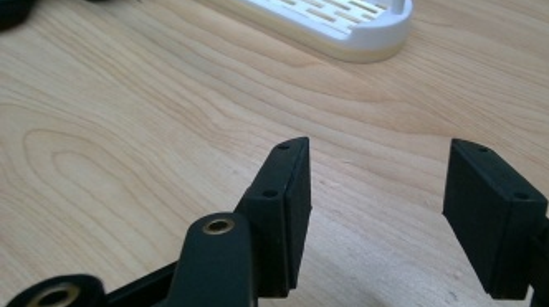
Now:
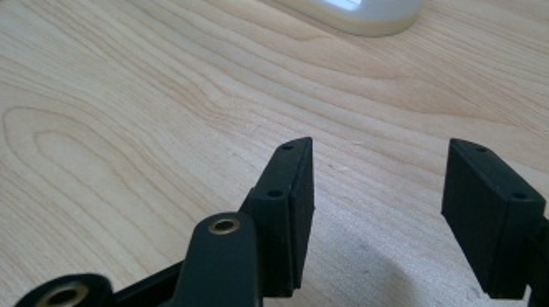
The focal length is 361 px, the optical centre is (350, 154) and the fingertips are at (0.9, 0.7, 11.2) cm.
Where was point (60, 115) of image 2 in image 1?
[76, 137]
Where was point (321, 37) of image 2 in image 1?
[315, 63]
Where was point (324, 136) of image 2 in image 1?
[317, 155]
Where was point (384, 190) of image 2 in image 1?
[371, 204]
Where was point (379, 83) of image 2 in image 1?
[368, 106]
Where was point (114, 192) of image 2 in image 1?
[126, 207]
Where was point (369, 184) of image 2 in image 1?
[358, 198]
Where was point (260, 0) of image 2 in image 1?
[259, 30]
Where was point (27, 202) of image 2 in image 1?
[46, 216]
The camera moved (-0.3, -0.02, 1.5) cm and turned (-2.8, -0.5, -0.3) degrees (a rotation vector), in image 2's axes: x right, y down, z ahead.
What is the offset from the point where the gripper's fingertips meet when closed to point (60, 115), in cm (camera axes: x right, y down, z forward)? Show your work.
Match in image 1: (76, 137)
Lens distortion: small
With the camera's turn undone = (76, 137) rotated by (2.8, 0.5, 0.3) degrees = (80, 118)
Disparity in x = 80 - 60 = 20 px
Pixels from centre = 80 - 350 = -270 px
Depth = (focal length × move right - pixels from centre × move ahead) / disparity = (361 × (-0.3) - (-270) × 1.5) / 20 = (-108.3 - (-405)) / 20 = 296.7 / 20 = 14.8 cm
Right of the camera = (x - centre x) × depth / focal length = (60 - 350) × 14.8 / 361 = -11.9 cm
Down from the camera = (y - centre y) × depth / focal length = (115 - 154) × 14.8 / 361 = -1.6 cm
From the fingertips = (right, down, depth) - fingertips = (-11.9, -1.6, 14.8) - (0.9, 0.7, 11.2) = (-12.8, -2.3, 3.6) cm
Between the fingers? no
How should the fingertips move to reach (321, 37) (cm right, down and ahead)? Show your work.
Match in image 1: (315, 63)
Lens distortion: small
With the camera's turn undone = (315, 63) rotated by (2.8, 0.5, 0.3) degrees = (318, 44)
Disparity in y = 44 - 37 = 7 px, too small to triangulate
Depth by eye ≈ 20.0 cm
Right of the camera = (x - centre x) × depth / focal length = (321 - 350) × 20.0 / 361 = -1.6 cm
Down from the camera = (y - centre y) × depth / focal length = (37 - 154) × 20.0 / 361 = -6.5 cm
From the fingertips = (right, down, depth) - fingertips = (-1.6, -6.5, 20.0) - (0.9, 0.7, 11.2) = (-2.5, -7.2, 8.8) cm
Between the fingers? no
